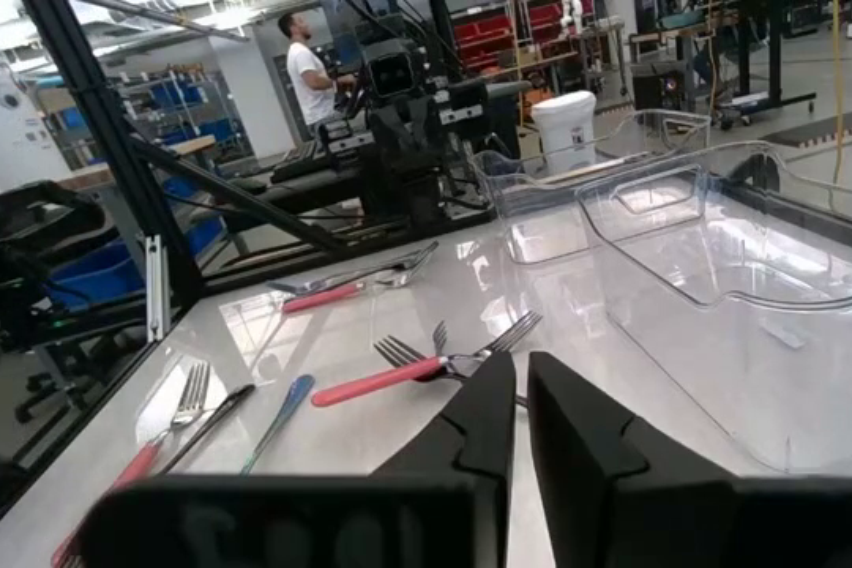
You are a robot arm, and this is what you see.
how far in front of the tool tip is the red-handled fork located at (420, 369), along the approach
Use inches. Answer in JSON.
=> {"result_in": 9.9}
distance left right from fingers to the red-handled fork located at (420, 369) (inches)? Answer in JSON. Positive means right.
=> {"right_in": -2.0}
